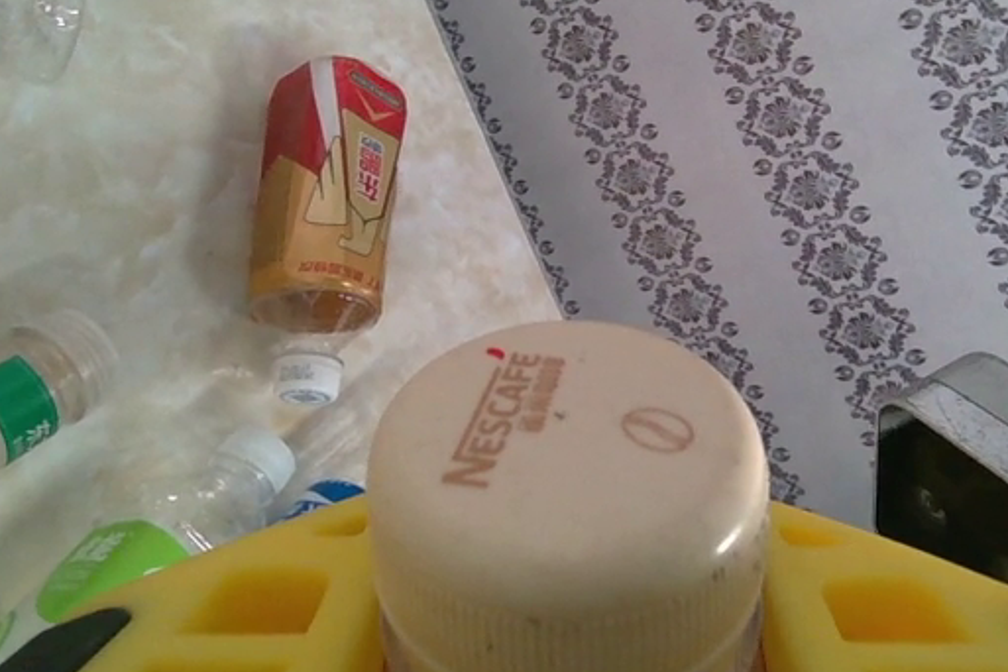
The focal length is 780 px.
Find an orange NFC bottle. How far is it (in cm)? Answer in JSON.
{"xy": [336, 112], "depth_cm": 39.9}
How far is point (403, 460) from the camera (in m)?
0.067
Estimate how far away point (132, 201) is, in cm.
35.9
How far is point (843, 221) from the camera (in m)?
0.586
